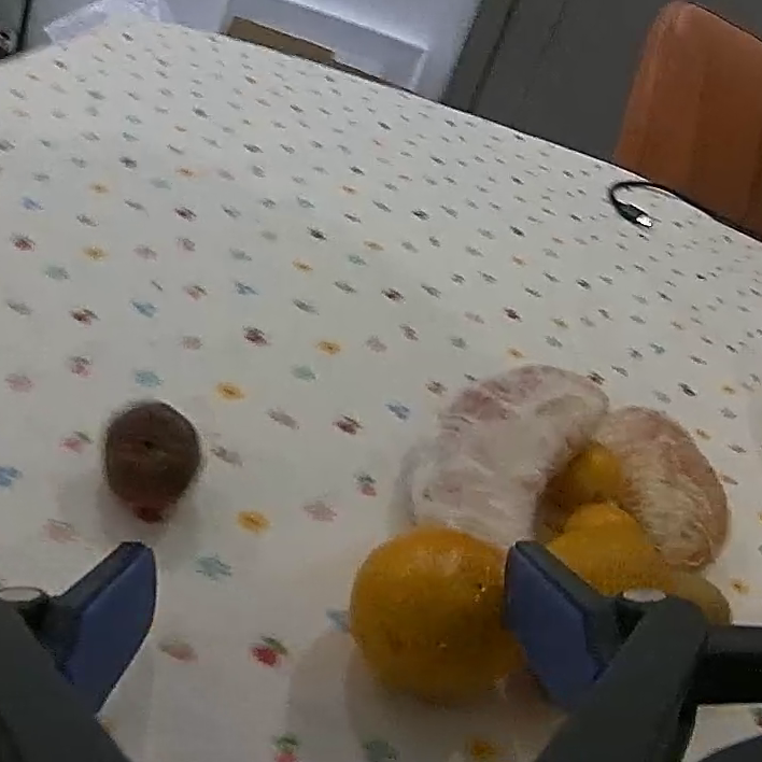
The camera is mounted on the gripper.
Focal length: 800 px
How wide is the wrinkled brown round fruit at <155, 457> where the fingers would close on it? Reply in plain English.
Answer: The wrinkled brown round fruit at <155, 457> is approximately 24 millimetres in width.
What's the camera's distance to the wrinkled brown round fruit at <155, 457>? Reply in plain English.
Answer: Relative to the camera, the wrinkled brown round fruit at <155, 457> sits at a depth of 180 millimetres.
